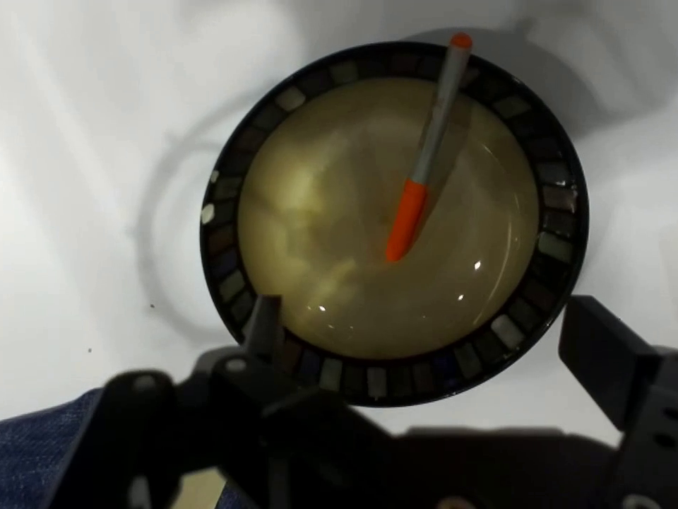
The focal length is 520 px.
The distance from the camera to pixel (658,339) is 38.3 centimeters.
Measured from the camera, pixel (278,266) is 31.2 centimeters away.
By my estimate, pixel (374,172) is 30.5 centimeters from the camera.
Of the pair pixel (511,464) and pixel (372,312), the one farther out is pixel (372,312).
The depth of pixel (278,118) is 25.3 centimeters.
From where the picture was taken, pixel (264,299) is about 15.2 centimeters away.
The segment joining pixel (372,312) and pixel (278,266) has a length of 7.0 centimeters.
